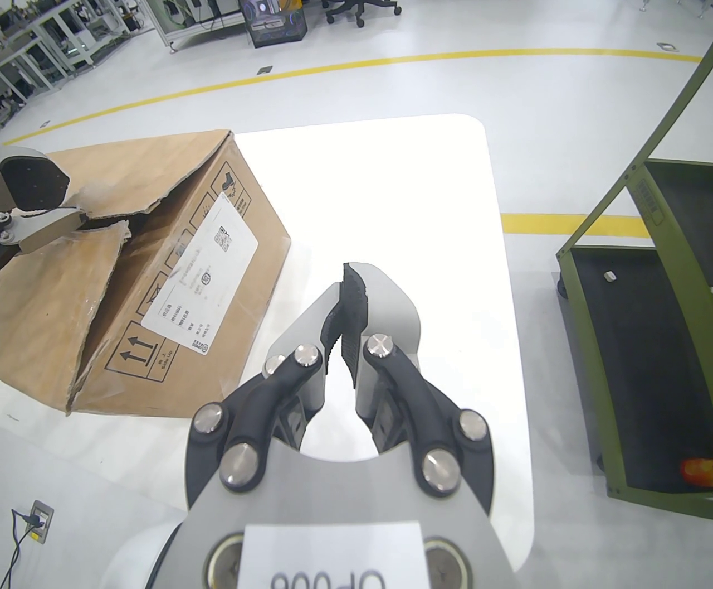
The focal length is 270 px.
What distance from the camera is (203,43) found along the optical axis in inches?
101.18

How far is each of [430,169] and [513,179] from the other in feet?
3.229

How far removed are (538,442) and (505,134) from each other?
4.327 feet

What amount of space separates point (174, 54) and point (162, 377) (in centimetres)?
380.4

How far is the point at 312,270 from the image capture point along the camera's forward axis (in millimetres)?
349

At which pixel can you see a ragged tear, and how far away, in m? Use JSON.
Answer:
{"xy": [145, 207], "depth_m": 0.182}

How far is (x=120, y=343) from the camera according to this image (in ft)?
0.540

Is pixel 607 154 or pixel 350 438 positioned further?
pixel 607 154

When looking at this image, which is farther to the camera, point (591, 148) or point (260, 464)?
point (591, 148)

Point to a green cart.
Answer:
(640,346)

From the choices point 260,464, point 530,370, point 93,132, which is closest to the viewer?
point 260,464

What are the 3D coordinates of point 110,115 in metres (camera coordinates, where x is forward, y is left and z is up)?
(2.188, 2.101, 1.478)

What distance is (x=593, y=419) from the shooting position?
0.701m

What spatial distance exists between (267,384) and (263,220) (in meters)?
0.257

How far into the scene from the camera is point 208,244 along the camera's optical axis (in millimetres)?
229

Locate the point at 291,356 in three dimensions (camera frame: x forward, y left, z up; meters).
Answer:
(0.087, 0.019, -0.024)

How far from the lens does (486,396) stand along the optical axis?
0.246 metres

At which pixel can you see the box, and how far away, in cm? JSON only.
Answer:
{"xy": [184, 269], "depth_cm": 20.9}

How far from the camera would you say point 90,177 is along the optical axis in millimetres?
246

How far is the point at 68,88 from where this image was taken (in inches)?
114.17
